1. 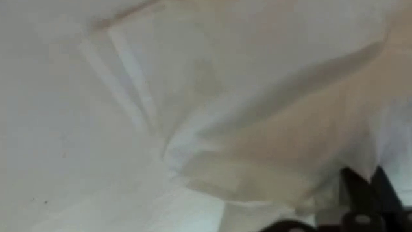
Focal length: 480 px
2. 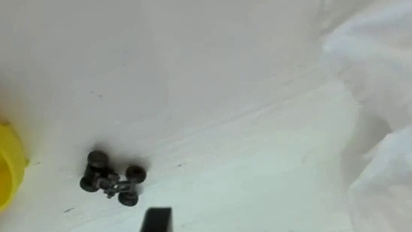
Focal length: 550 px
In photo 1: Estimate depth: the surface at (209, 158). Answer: 18.3cm.
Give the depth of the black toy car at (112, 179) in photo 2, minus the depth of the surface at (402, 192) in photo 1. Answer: 17.7cm.
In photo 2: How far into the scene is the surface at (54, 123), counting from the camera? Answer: 35.4cm.
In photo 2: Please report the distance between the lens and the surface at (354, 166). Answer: 33.8cm.
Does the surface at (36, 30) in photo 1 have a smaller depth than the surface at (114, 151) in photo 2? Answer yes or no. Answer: Yes.
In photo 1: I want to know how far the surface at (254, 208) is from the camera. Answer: 18.6cm.
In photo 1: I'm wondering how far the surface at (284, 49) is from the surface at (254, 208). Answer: 6.5cm.
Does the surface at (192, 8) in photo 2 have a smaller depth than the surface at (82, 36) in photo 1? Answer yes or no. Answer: No.
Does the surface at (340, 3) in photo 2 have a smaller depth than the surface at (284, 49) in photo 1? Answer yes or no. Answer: No.
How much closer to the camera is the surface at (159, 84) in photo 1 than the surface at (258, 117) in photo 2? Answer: 15.9cm.
